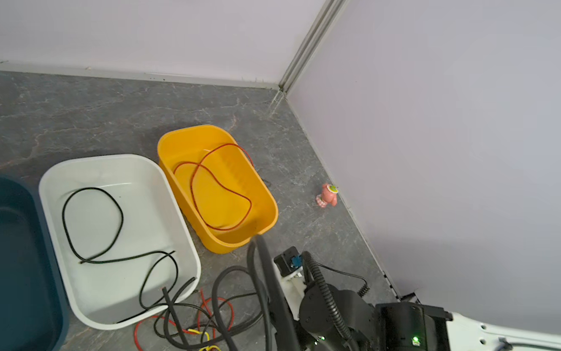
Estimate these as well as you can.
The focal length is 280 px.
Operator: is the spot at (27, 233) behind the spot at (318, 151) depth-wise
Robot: no
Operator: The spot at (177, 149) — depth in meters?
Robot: 0.599 metres
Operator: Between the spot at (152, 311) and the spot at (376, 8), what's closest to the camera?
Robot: the spot at (152, 311)
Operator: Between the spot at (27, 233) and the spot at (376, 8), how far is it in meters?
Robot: 0.822 metres
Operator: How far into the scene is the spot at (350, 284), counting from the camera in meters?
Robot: 0.662 metres
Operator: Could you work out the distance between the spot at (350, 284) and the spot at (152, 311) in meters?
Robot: 0.447 metres
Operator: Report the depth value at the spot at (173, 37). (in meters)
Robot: 0.691 metres
